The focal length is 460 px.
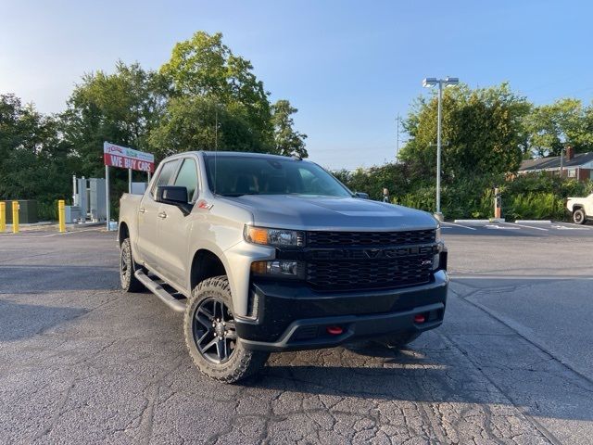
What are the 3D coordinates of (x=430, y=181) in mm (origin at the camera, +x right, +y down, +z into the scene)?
(8470, -2608, 28828)

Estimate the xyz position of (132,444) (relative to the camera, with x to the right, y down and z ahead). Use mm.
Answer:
(-997, 1353, 2779)

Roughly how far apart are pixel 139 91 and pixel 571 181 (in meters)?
31.6

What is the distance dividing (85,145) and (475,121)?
2717 cm

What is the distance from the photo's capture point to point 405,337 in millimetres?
4094

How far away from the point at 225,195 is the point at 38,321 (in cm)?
293

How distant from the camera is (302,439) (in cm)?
287

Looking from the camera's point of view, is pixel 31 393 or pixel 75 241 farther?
pixel 75 241

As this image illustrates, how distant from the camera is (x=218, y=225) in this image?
3631 millimetres

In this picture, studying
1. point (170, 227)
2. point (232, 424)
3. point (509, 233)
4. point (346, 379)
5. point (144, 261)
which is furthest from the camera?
point (509, 233)

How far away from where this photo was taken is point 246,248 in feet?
10.6

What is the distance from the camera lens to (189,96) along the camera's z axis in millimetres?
33406

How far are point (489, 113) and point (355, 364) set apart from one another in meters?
28.8

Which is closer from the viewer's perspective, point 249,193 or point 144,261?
point 249,193

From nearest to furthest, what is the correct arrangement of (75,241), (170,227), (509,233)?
(170,227), (75,241), (509,233)

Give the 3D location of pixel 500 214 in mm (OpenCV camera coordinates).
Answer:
(11236, -433, 25062)

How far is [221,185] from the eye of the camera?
14.3 feet

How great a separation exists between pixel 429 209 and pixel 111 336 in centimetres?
2397

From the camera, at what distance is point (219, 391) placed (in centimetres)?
349

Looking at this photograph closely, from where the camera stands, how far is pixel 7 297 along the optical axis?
645cm

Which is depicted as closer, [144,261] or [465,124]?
[144,261]

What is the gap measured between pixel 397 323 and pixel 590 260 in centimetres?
930

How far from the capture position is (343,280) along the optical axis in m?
3.29
